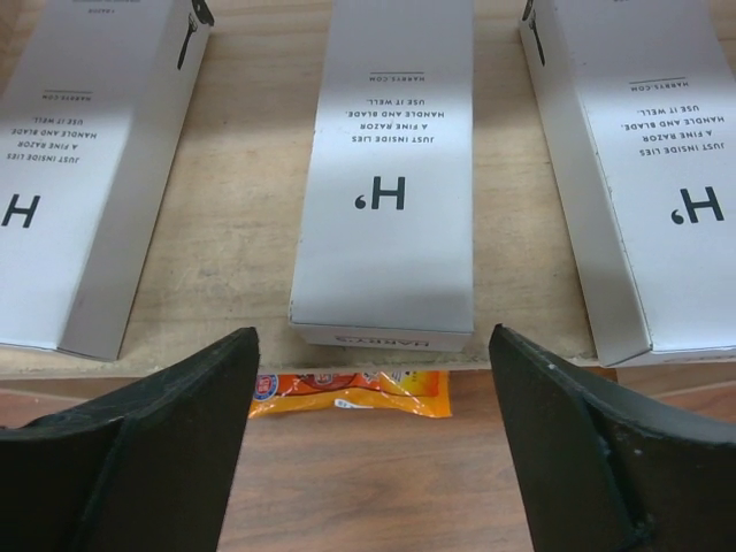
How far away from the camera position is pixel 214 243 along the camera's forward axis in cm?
18.3

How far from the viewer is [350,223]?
0.476 feet

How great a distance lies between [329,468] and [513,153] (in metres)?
0.275

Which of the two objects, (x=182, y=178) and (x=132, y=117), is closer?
(x=132, y=117)

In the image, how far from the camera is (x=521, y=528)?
13.13 inches

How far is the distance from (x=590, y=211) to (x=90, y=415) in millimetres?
155

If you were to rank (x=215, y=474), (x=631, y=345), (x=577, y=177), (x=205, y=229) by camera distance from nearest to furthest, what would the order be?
(x=215, y=474) → (x=631, y=345) → (x=577, y=177) → (x=205, y=229)

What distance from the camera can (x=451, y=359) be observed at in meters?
0.164

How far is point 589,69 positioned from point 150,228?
0.179m

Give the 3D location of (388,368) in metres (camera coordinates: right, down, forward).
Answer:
(0.004, 0.032, 0.168)

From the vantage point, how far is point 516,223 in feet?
0.593

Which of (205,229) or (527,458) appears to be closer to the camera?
(527,458)

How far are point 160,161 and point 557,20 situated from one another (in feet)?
0.549

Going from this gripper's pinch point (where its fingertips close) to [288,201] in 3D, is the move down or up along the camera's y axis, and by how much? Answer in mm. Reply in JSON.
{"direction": "up", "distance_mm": 52}

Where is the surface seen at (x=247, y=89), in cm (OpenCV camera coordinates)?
(-6.0, -9.0, 20.9)

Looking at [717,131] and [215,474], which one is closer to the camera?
[215,474]

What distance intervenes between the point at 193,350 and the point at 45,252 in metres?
0.058

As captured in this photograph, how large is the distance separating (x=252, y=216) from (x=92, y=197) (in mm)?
57

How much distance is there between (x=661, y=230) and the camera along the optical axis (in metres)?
0.139

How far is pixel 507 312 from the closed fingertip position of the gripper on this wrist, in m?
0.054

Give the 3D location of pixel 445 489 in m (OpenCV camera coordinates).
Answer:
(0.052, 0.158, 0.345)

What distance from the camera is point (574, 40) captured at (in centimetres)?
16.7

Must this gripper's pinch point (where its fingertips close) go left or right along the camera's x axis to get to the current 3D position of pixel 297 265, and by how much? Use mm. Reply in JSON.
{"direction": "left", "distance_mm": 24}

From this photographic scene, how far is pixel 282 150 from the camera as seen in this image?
19.7cm

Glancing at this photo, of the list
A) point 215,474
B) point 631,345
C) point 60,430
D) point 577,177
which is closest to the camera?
point 60,430

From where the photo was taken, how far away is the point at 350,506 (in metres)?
0.344

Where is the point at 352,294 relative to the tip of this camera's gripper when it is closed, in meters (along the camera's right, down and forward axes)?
(-0.006, -0.014, -0.012)
